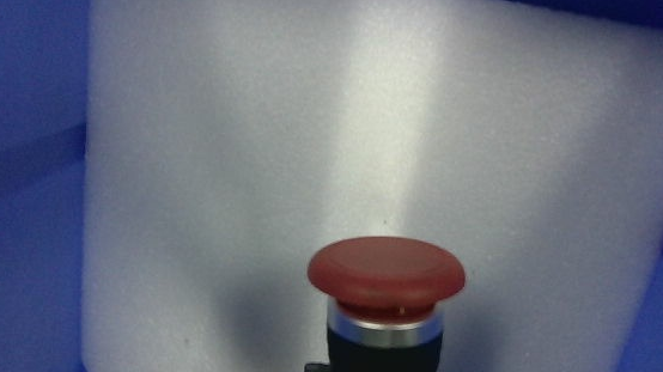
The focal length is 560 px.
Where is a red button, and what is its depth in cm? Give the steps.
Pixel: (379, 278)
Edges: (310, 279), (464, 279)
Apparent span = 464 - 310 = 154 px
Actual span ≈ 4.0 cm
Depth = focal length * actual span / apparent span = 560 * 4.0 / 154 = 14.5 cm
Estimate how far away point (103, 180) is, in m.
0.169
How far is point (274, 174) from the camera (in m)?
0.168
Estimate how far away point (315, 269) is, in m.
0.145
